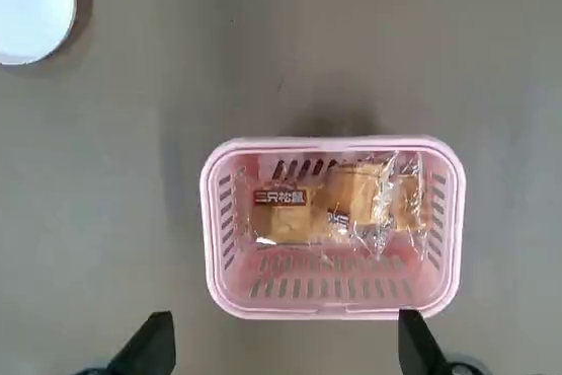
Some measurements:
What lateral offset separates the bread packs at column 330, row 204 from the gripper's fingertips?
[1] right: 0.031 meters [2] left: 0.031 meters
[1]

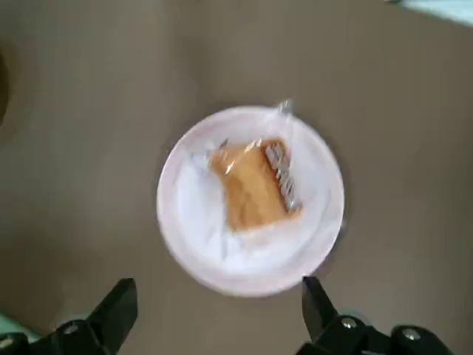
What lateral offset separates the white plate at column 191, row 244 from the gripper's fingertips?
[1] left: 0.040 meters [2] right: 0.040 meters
[1]

